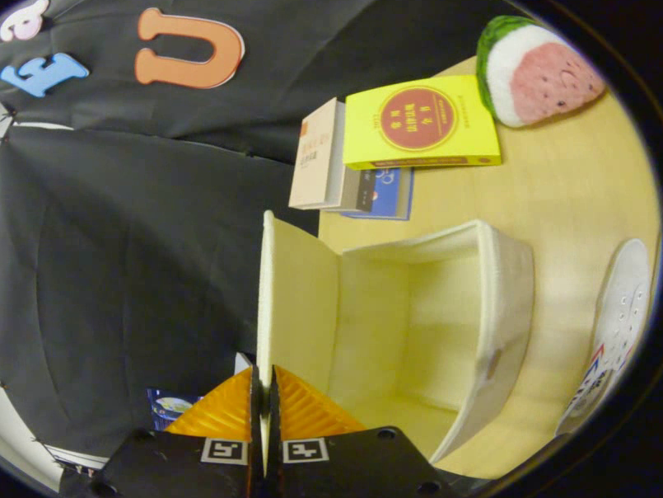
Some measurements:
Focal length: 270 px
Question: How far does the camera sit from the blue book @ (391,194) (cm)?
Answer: 45.9 cm.

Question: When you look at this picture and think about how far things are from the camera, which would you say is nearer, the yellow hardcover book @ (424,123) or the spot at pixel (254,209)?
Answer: The yellow hardcover book @ (424,123).

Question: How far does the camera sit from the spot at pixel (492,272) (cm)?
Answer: 18.1 cm.

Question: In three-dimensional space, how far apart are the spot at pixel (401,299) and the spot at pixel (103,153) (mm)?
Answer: 1092 mm.

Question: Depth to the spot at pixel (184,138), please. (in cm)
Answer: 80.7 cm.

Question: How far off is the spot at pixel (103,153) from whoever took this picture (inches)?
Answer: 25.6 in.

